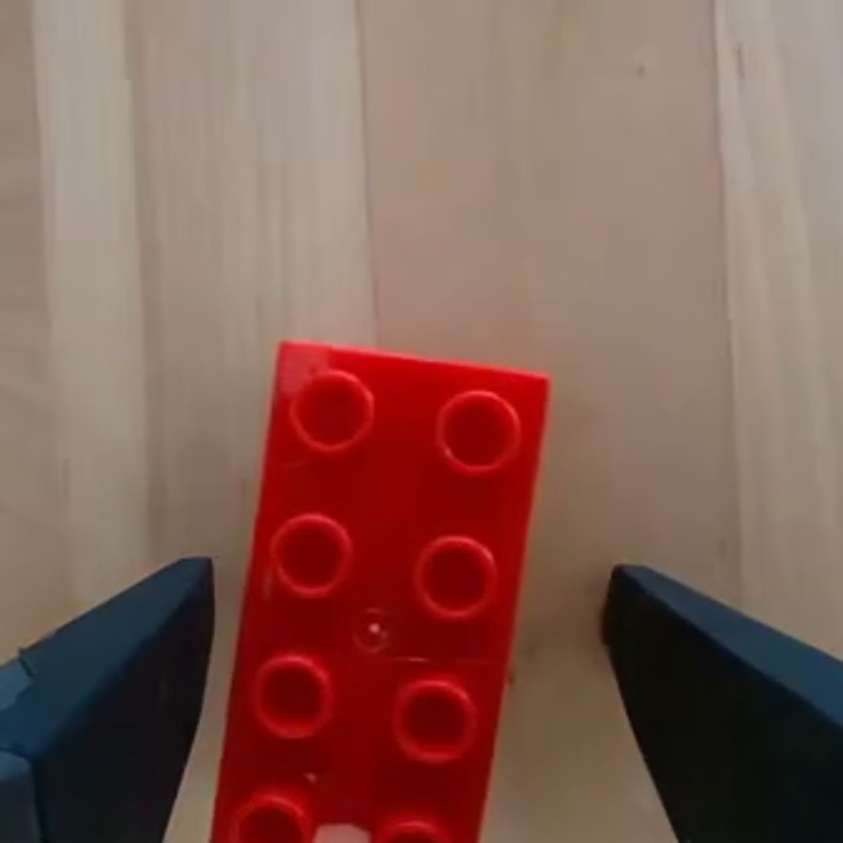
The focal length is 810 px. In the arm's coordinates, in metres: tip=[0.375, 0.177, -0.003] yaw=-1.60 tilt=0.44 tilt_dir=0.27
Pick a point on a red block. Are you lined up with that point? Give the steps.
Red block: at (392, 634)
Spot straight below the gripper: (416, 597)
Error right in the picture ≈ -0.002 m
Error up in the picture ≈ -0.003 m
Picture right, in the arm's axes = (cos(yaw), sin(yaw)) = (cos(-1.60), sin(-1.60)) = (-0.029, -1.000)
Picture up, in the arm's axes = (-sin(yaw), cos(yaw)) = (1.000, -0.029)
Move = error right × picture right + error up × picture up = -0.002 × (-0.029, -1.000) + (-0.003) × (1.000, -0.029) = (-0.003, 0.002) m
Goal = tip + move = (0.375, 0.177) + (-0.003, 0.002) = (0.372, 0.179) m
Distance to move = √((-0.003)² + 0.002²) = 0.004 m
Lined up (within 0.02 m)? 0.004 < 0.02, so yes
